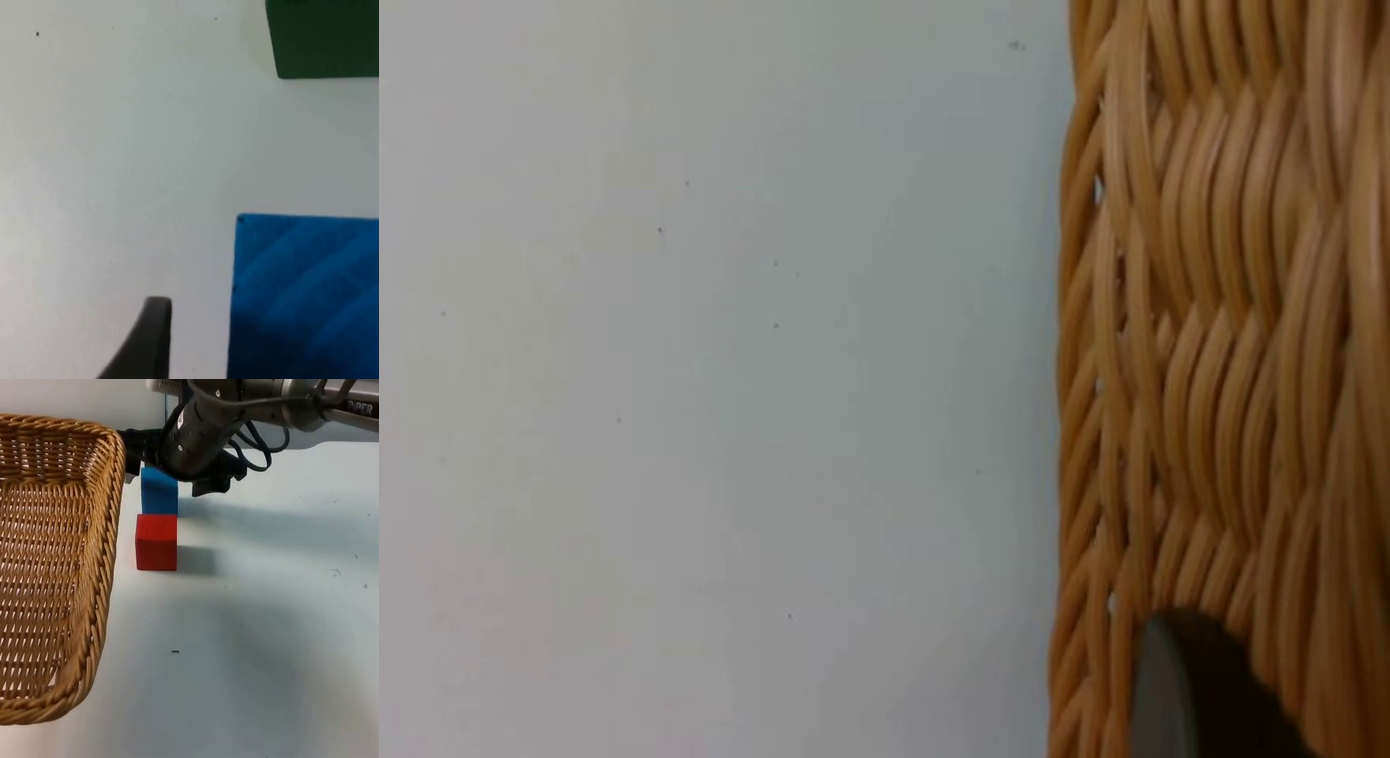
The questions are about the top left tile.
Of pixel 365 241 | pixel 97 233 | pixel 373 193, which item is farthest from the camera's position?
pixel 97 233

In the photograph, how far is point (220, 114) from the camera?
0.201m

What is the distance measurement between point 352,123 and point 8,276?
154 mm

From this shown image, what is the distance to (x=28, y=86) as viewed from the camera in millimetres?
230

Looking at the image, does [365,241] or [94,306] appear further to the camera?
[94,306]

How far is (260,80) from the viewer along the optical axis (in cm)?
20.0

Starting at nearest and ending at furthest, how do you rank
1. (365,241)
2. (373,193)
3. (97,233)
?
1. (365,241)
2. (373,193)
3. (97,233)

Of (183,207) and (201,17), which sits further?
(201,17)

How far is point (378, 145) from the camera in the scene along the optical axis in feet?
0.596

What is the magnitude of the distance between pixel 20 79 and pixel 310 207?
5.87 inches

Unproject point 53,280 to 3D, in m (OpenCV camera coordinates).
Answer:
(-0.057, 0.039, 0.201)

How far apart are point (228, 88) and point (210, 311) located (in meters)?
0.091

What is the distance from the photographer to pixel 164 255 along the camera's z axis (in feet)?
0.626

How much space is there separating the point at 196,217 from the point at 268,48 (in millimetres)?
76

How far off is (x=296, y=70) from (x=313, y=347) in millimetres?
110

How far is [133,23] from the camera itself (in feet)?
0.734

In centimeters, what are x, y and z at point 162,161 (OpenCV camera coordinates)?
(-1.1, -1.2, 20.2)

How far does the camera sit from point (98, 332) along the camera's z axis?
0.190m

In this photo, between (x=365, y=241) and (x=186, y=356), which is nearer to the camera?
(x=365, y=241)

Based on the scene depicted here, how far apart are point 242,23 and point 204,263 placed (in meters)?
0.103

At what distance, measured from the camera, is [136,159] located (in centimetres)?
20.5

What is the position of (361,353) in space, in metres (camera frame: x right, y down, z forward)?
(0.041, 0.039, 0.117)

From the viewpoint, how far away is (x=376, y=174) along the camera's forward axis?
179mm
